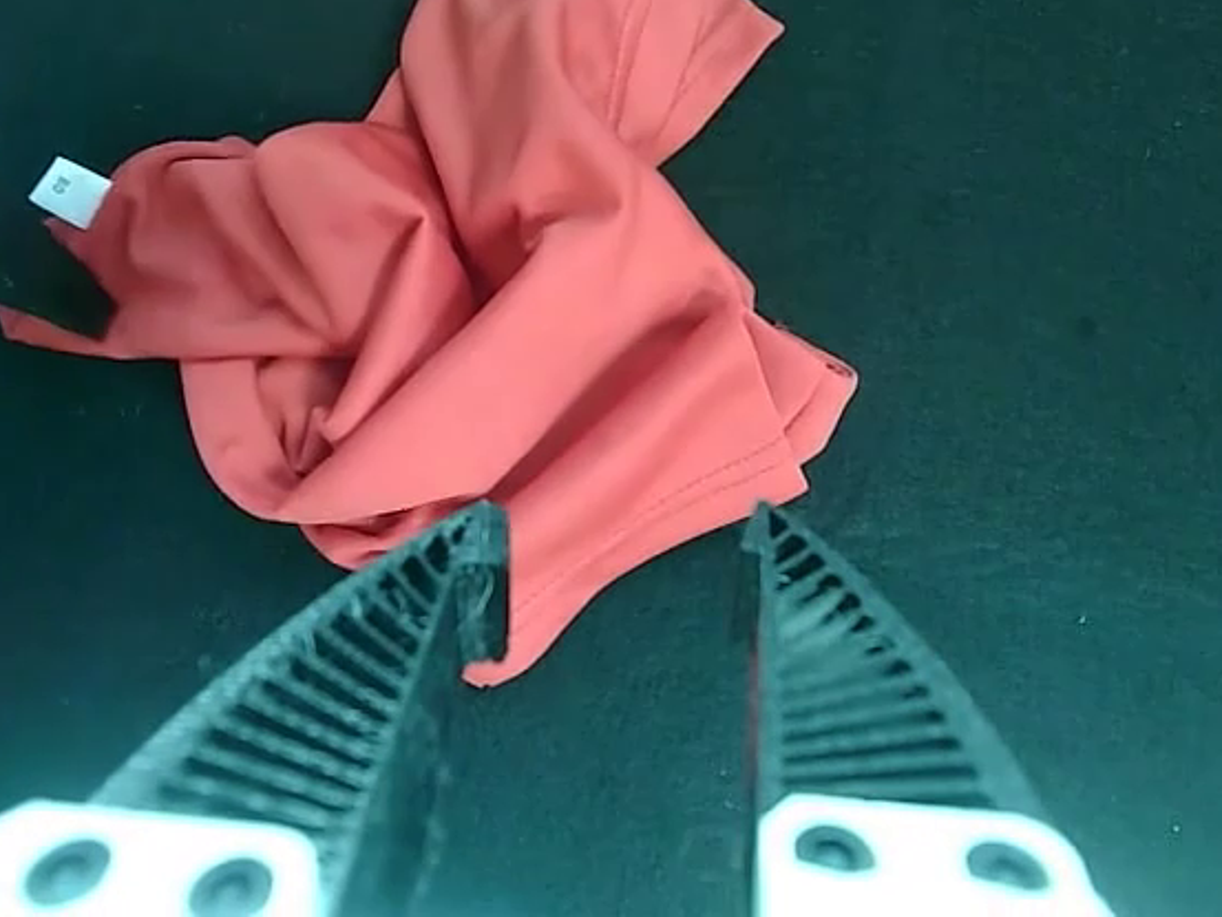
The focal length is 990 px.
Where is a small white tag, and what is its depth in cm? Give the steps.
Pixel: (71, 191)
Opposite edges: (43, 178), (98, 206)
Span in the image = √((98 − 43)² + (206 − 178)²) = 62 px
Real span ≈ 1.8 cm
Distance = focal length × real span / span in the image = 990 × 1.8 / 62 = 28.7 cm
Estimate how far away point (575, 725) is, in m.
0.285
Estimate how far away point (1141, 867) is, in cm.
29.3
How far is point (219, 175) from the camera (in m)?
0.271
